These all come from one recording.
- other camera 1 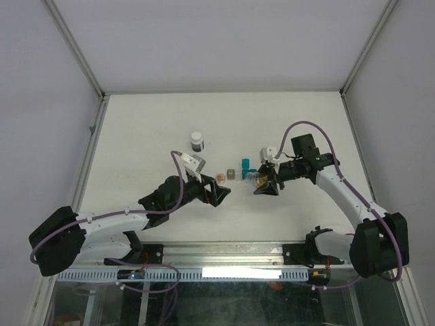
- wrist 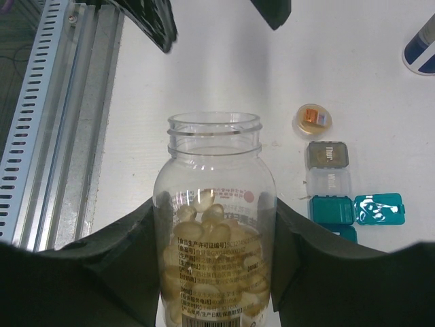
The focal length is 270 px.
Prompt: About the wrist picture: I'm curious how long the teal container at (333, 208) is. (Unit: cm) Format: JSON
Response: {"value_cm": 4.1}

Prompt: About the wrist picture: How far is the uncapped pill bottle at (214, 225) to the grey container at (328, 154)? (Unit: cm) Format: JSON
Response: {"value_cm": 21.9}

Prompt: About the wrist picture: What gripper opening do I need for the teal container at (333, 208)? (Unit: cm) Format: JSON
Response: {"value_cm": 2.7}

